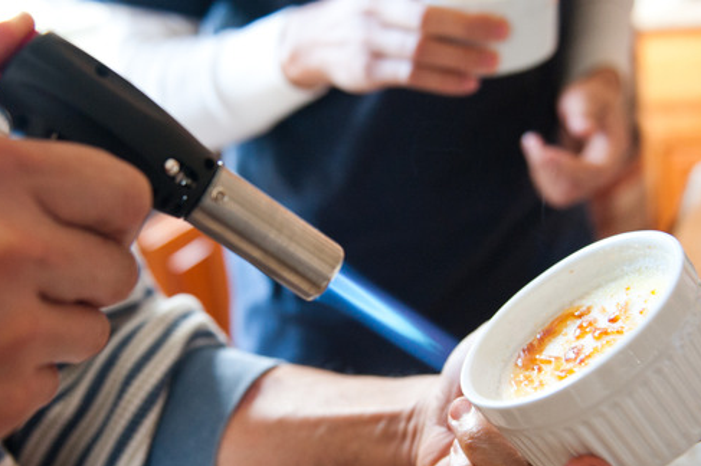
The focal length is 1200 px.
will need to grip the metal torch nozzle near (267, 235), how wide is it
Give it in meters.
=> 0.022 m
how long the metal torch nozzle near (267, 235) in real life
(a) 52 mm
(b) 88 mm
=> a
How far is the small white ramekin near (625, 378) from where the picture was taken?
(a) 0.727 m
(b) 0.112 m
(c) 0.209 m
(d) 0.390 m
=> d
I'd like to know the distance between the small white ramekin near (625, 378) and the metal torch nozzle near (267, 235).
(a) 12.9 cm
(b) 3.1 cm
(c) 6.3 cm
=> a
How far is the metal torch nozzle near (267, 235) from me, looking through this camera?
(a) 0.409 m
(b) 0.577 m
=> a
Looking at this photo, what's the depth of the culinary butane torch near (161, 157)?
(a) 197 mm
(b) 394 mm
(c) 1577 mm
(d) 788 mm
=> b
